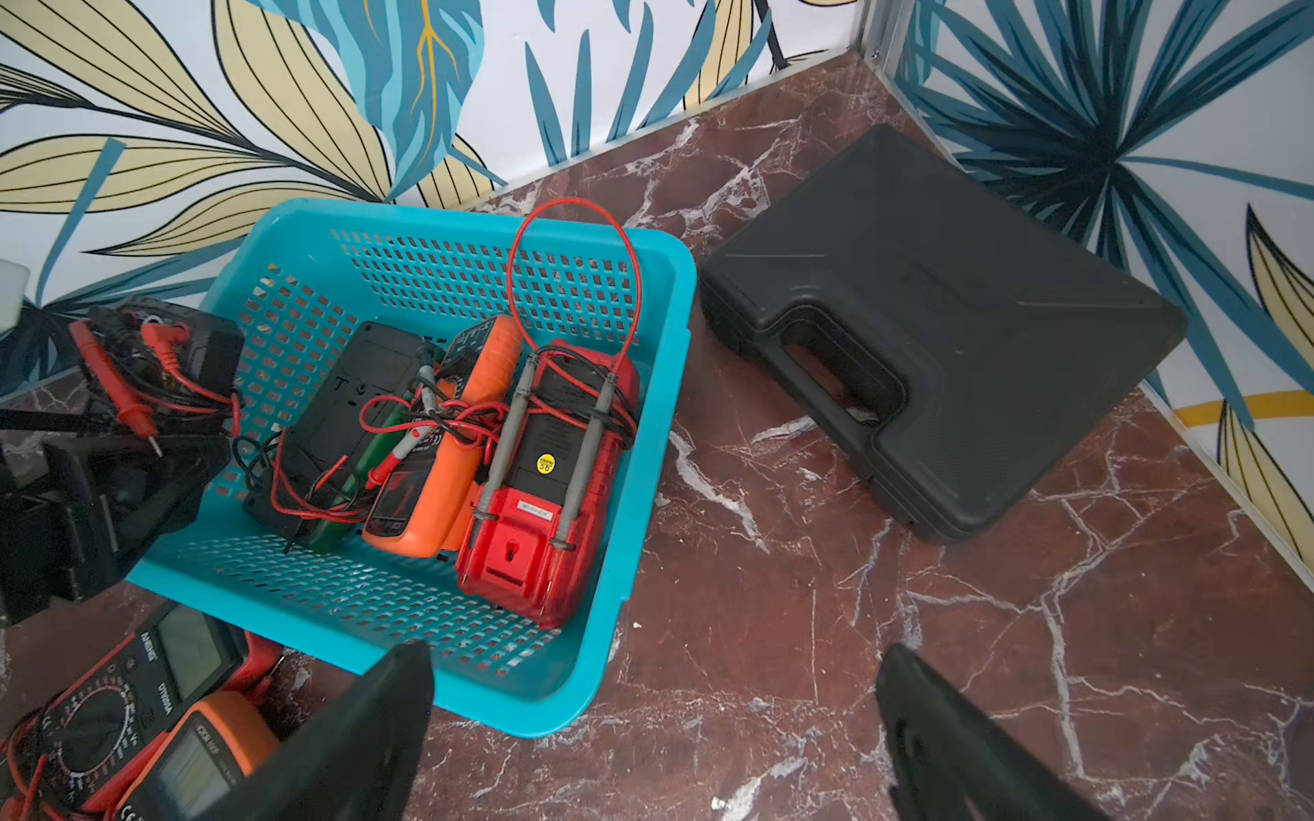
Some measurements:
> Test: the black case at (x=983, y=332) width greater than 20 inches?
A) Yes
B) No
B
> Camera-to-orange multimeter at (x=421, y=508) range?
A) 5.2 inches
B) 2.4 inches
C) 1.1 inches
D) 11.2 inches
D
